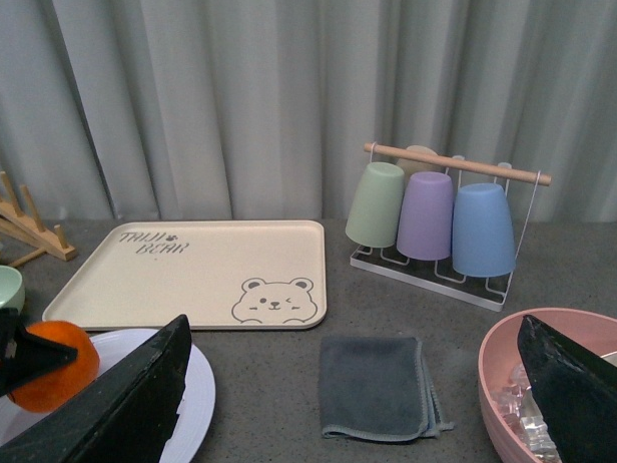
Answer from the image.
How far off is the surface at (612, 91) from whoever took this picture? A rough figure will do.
Depth: 26 inches.
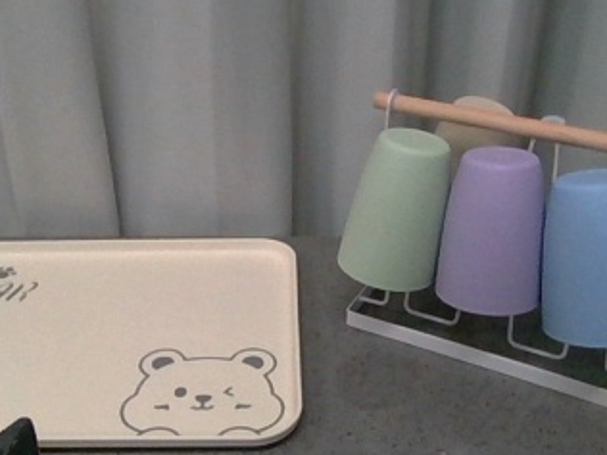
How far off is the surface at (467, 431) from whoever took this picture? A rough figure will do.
Depth: 21 inches.
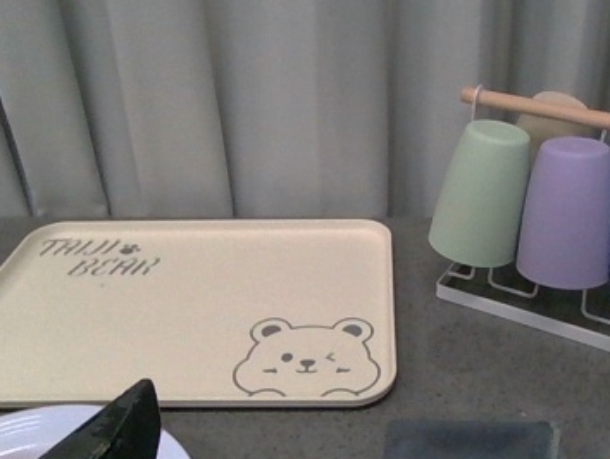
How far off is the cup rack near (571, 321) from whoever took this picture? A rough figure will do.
Depth: 23 inches.
